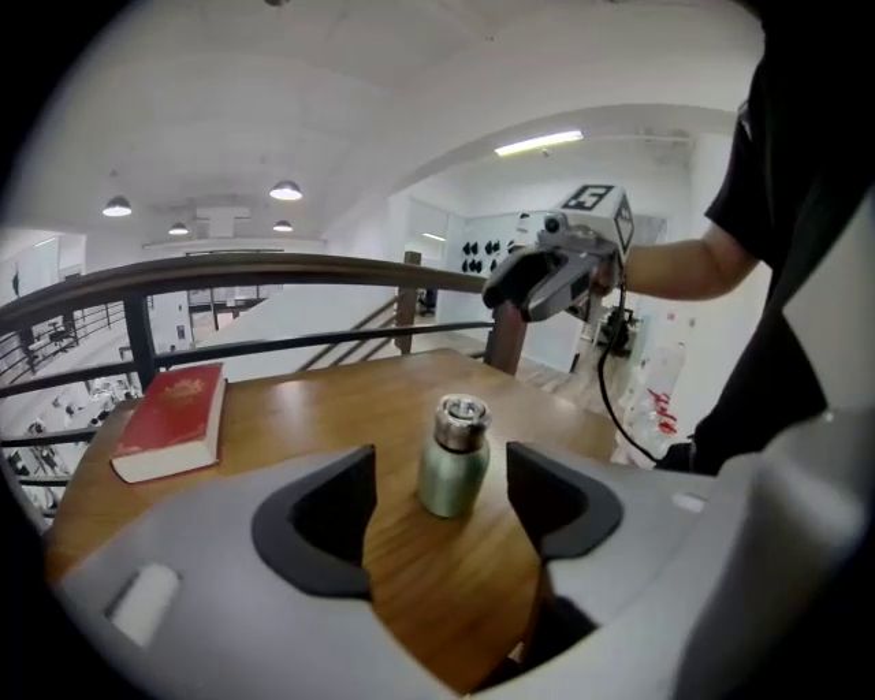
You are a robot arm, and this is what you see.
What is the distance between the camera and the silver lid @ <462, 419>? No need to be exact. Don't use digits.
seventeen centimetres
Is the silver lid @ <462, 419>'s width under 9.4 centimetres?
yes
